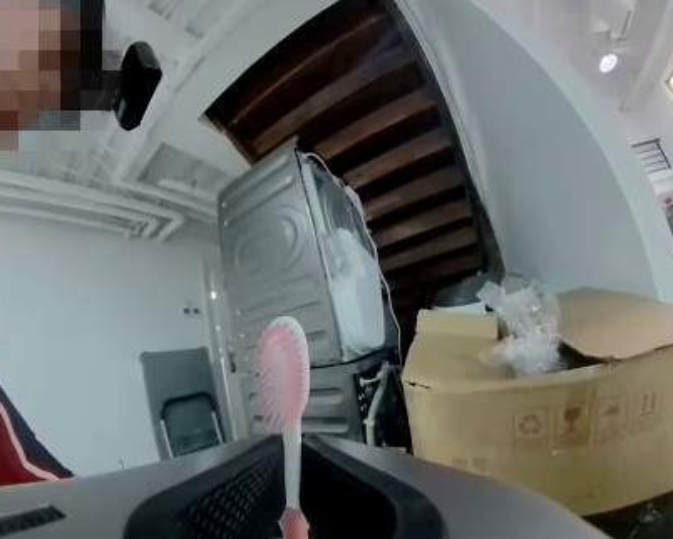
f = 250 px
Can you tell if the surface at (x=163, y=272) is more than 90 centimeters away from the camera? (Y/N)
Y
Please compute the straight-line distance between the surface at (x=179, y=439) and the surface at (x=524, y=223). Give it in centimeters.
269.0 centimeters
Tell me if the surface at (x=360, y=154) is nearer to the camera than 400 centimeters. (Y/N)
Y
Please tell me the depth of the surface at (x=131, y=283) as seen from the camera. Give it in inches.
69.2 inches
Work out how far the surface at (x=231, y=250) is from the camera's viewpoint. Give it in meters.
1.002 meters
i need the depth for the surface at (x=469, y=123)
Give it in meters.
1.452 meters
